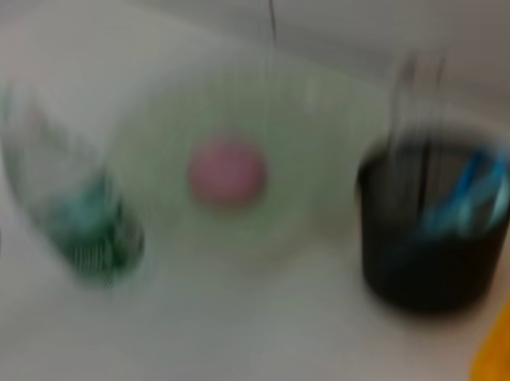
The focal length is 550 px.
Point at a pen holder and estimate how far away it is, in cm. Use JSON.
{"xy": [425, 246], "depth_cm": 31.0}
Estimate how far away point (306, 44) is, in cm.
58.6
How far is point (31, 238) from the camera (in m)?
0.474
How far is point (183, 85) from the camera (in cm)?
57.0
